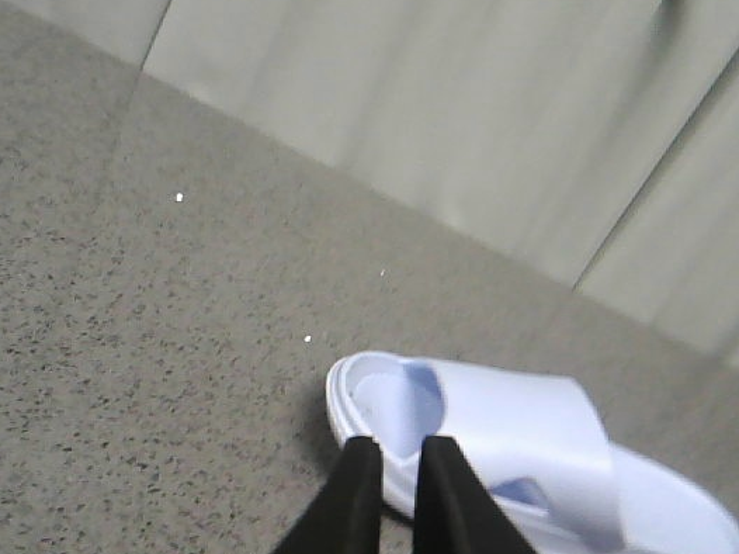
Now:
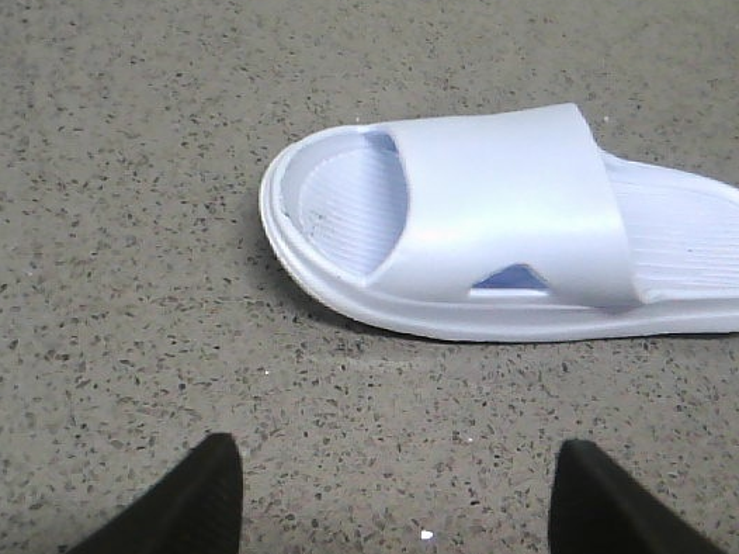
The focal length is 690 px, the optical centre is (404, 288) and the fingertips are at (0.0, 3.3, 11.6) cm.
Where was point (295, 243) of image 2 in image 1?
[353, 418]
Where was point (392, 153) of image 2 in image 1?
[426, 382]
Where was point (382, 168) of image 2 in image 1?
[414, 393]
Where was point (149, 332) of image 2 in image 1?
[212, 466]
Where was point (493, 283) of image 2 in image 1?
[505, 492]
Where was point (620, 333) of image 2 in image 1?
out of view
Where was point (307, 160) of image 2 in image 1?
[363, 368]
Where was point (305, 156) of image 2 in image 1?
[362, 364]
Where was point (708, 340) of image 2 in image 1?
out of view
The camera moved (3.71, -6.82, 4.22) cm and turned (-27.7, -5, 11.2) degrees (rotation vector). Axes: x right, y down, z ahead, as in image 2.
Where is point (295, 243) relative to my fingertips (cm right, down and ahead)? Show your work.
In image 1: (353, 418)
Lens distortion: small
With the camera's turn undone = (353, 418) rotated by (27.7, 5, -11.2) degrees = (407, 80)
Disparity in y = 80 - 243 = -163 px
Pixels from centre = 80 - 288 = -208 px
Depth = (focal length · move down - pixels from centre · move ahead) / disparity = (690 · (-6.82) - (-208) · 4.22) / (-163) = (-4705.8 - (-877.76)) / (-163) = -3828.04 / (-163) = 23.5 cm
Right of the camera = (x - centre x) · depth / focal length = (295 - 404) · 23.5 / 690 = -3.7 cm
Down from the camera = (y - centre y) · depth / focal length = (243 - 288) · 23.5 / 690 = -1.5 cm
Offset = (right, down, depth) - fingertips = (-3.7, -1.5, 23.5) - (0.0, 3.3, 11.6) = (-3.7, -4.8, 11.9) cm
Between the fingers? no
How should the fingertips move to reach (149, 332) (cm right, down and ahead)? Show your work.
In image 1: (212, 466)
Lens distortion: small
With the camera's turn undone = (212, 466) rotated by (27.7, 5, -11.2) degrees = (283, 155)
Disparity in y = 155 - 332 = -177 px
Pixels from centre = 155 - 288 = -133 px
Depth = (focal length · move down - pixels from centre · move ahead) / disparity = (690 · (-6.82) - (-133) · 4.22) / (-177) = (-4705.8 - (-561.26)) / (-177) = -4144.54 / (-177) = 23.4 cm
Right of the camera = (x - centre x) · depth / focal length = (149 - 404) · 23.4 / 690 = -8.6 cm
Down from the camera = (y - centre y) · depth / focal length = (332 - 288) · 23.4 / 690 = 1.5 cm
Offset = (right, down, depth) - fingertips = (-8.6, 1.5, 23.4) - (0.0, 3.3, 11.6) = (-8.6, -1.8, 11.8) cm
Between the fingers? no
